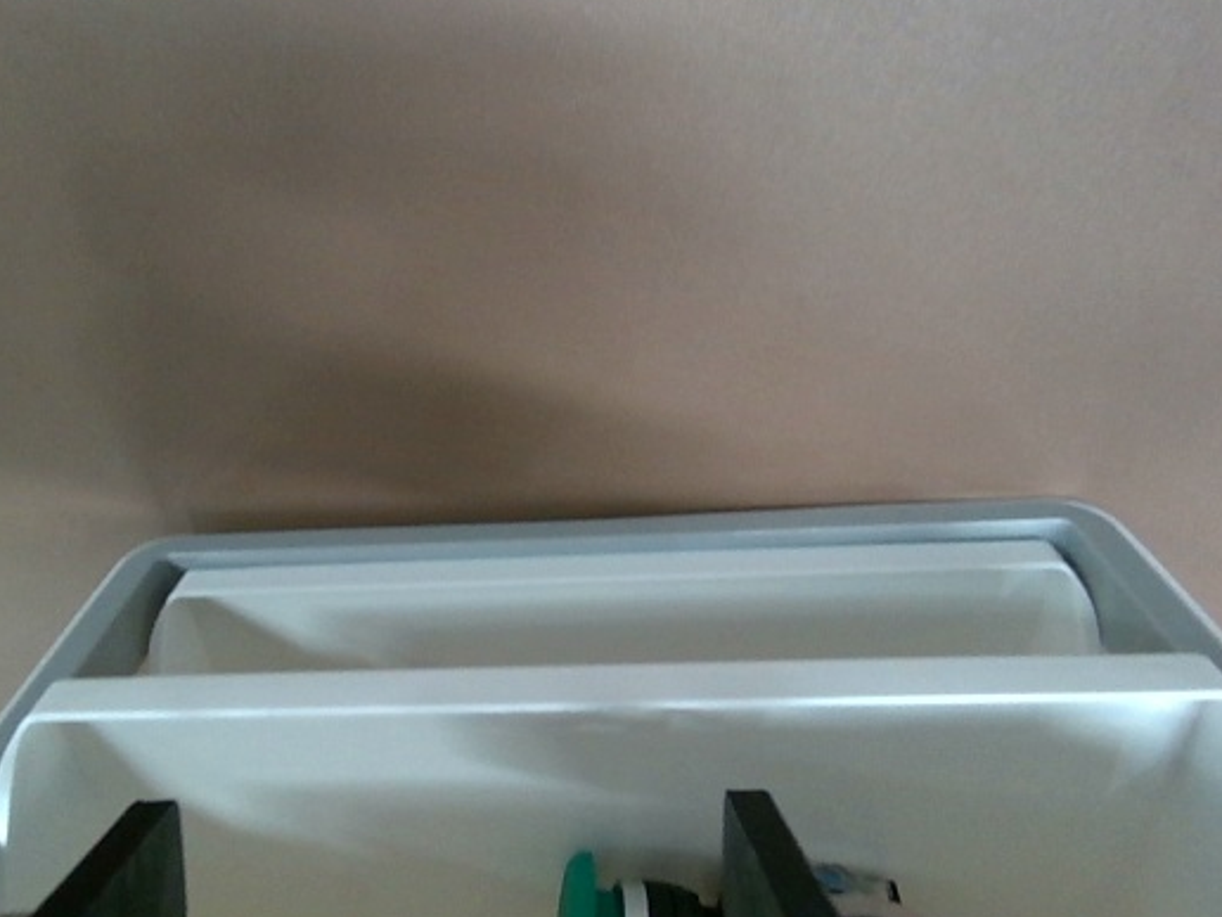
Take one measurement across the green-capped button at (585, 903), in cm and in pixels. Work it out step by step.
Actual size ≈ 1.4 cm
Edge pixels: (560, 903), (621, 903)
Size in the image = 621 - 560 = 61 px
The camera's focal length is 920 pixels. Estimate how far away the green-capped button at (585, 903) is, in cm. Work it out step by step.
Distance from the camera = focal length × actual size / size in the image = 920 × 1.4 / 61 = 21.1 cm
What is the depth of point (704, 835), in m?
0.21
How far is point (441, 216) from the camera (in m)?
0.23
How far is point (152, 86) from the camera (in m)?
0.22
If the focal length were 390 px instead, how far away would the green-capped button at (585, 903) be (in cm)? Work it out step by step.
Distance from the camera = focal length × actual size / size in the image = 390 × 1.4 / 61 = 9.0 cm
